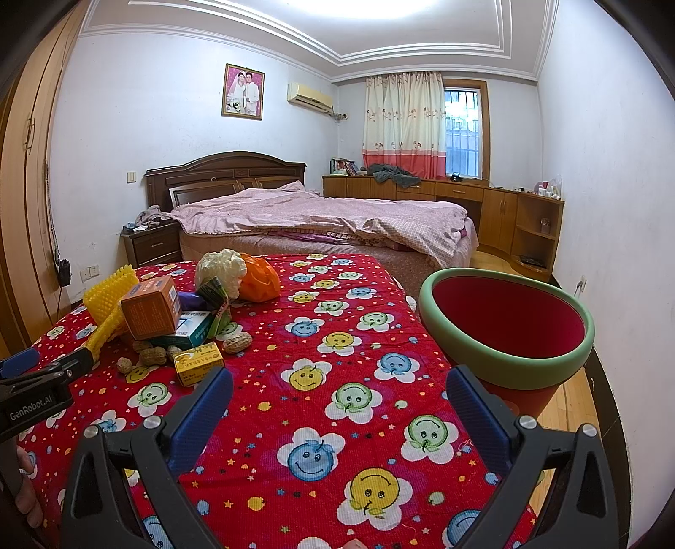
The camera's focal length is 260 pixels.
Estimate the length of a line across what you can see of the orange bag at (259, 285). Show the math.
Real size ≈ 5.6 cm
Edges: (259, 302), (260, 257)
Size in the image = √((260 − 259)² + (302 − 257)²) = 45 px
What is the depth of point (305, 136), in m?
3.104
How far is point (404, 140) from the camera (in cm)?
311.6
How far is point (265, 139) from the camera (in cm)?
257.4
